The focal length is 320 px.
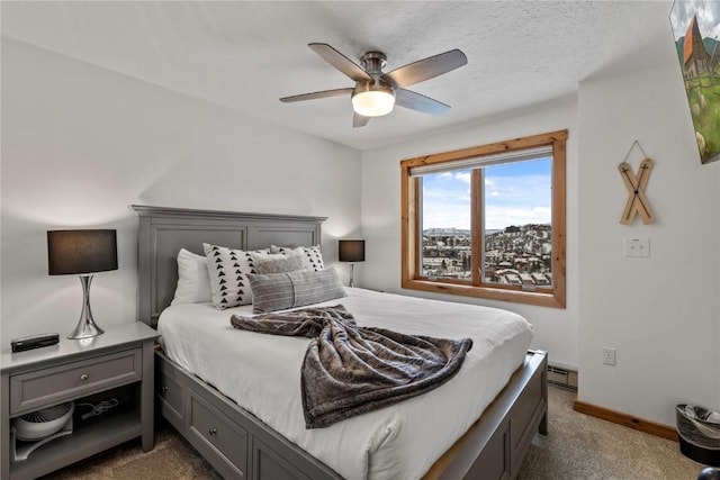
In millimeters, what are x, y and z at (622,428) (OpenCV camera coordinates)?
(1786, 1285, 2203)

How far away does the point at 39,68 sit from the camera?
2.04m

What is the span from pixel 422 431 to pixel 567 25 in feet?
7.25

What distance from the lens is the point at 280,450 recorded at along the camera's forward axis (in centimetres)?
124

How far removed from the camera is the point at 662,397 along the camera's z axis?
83.8 inches

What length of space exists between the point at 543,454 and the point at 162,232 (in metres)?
2.97

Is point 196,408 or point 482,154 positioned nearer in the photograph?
point 196,408

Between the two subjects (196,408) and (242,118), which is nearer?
(196,408)

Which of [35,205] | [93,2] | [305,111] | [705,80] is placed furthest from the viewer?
[305,111]

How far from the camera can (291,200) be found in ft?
11.6

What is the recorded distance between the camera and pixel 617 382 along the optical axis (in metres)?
2.29

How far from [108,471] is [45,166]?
187 centimetres

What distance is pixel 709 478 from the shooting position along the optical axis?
27.7 inches

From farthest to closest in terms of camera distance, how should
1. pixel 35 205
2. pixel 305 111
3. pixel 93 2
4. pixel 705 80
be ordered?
pixel 305 111
pixel 35 205
pixel 93 2
pixel 705 80

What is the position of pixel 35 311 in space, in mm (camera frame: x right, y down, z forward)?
(-2011, 446, 2008)

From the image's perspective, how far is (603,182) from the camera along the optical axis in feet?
7.70

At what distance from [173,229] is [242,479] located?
183 cm

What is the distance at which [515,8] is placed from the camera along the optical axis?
5.55ft

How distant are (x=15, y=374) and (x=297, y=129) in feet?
9.48

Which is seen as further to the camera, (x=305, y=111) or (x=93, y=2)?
(x=305, y=111)

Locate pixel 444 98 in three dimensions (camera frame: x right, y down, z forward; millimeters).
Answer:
(729, -1216, 2781)

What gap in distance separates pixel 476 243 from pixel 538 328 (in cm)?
101

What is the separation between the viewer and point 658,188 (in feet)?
7.02
